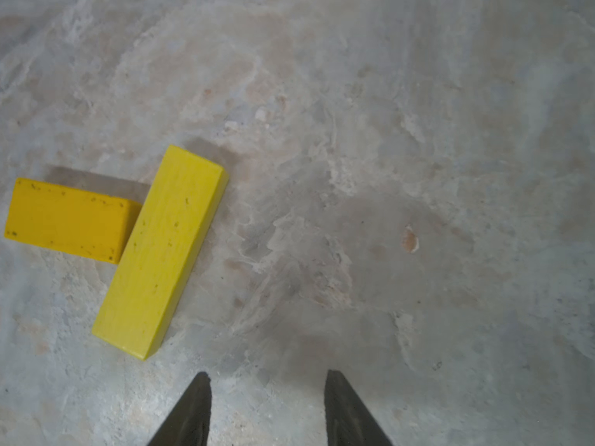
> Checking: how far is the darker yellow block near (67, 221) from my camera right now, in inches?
4.9
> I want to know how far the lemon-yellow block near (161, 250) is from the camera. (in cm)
12.1
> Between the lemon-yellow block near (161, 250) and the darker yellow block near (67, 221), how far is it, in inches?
1.9
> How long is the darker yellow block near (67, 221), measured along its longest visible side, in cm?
6.2
